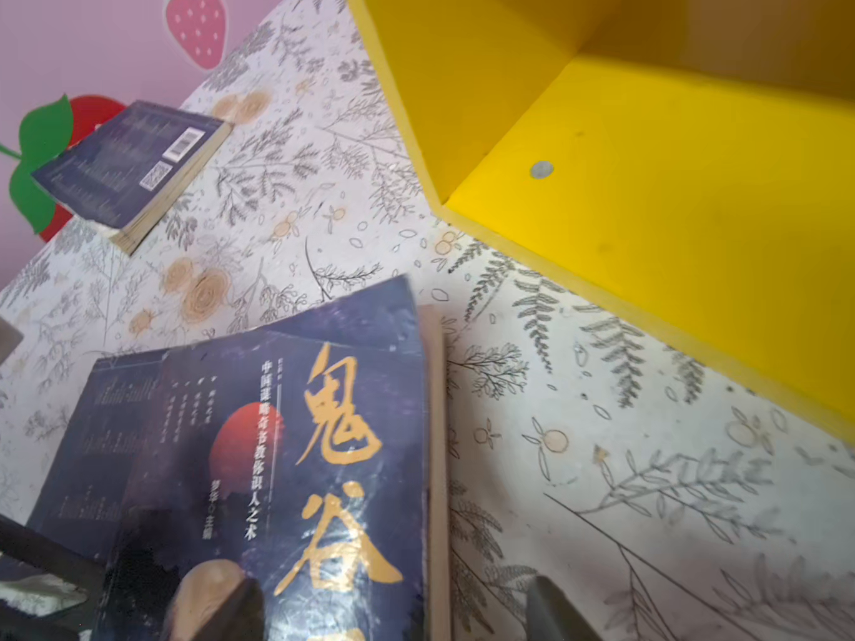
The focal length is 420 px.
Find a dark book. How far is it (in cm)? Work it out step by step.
Pixel: (120, 178)
Edges: (79, 216), (170, 108)
Span in pixels = sqrt((170 - 79)^2 + (216 - 108)^2) = 141 px
Actual span: about 12.9 cm
Depth = focal length * actual span / span in pixels = 420 * 12.9 / 141 = 38.4 cm
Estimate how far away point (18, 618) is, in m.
0.11
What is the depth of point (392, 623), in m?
0.13
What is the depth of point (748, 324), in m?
0.14
